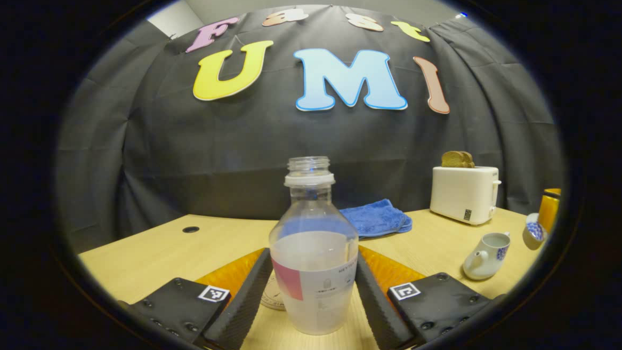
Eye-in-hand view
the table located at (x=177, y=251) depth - 29.0 centimeters
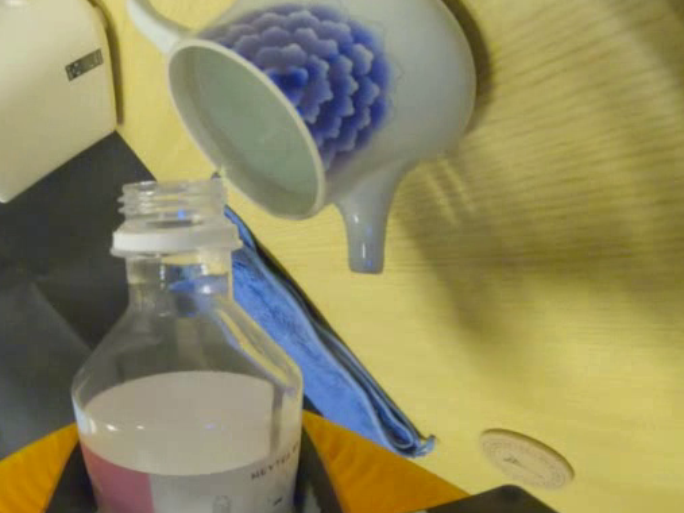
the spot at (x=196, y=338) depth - 9.5 centimeters
